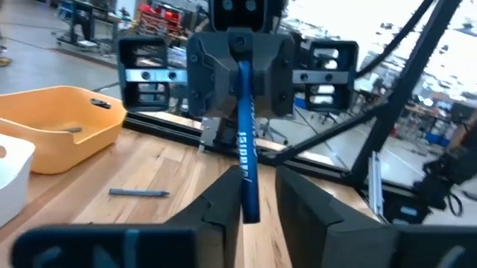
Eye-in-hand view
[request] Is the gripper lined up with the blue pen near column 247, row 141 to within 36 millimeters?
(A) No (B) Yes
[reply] (B) Yes
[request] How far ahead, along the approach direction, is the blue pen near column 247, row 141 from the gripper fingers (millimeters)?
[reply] 9 millimeters.
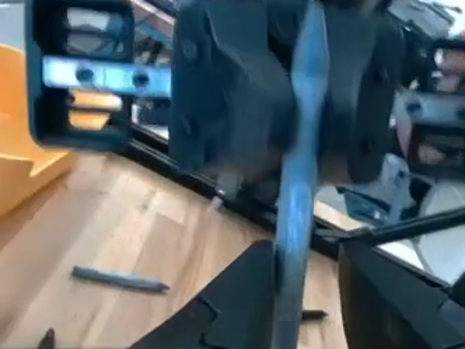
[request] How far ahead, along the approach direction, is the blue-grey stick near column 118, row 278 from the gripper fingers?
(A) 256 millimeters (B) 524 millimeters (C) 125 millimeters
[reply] (A) 256 millimeters
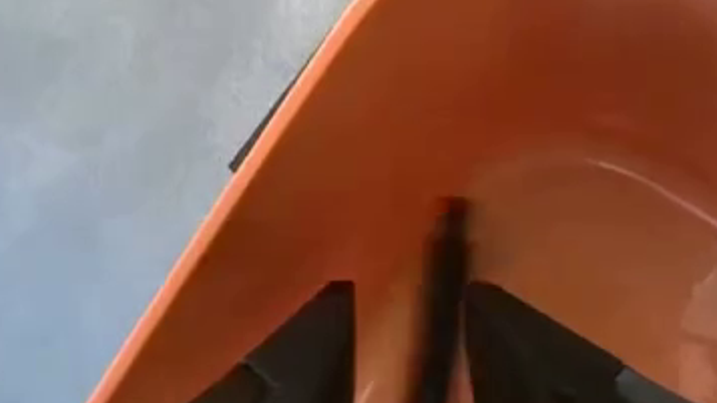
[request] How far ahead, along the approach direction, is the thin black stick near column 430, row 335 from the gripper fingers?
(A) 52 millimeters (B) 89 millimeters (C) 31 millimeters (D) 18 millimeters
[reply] (C) 31 millimeters
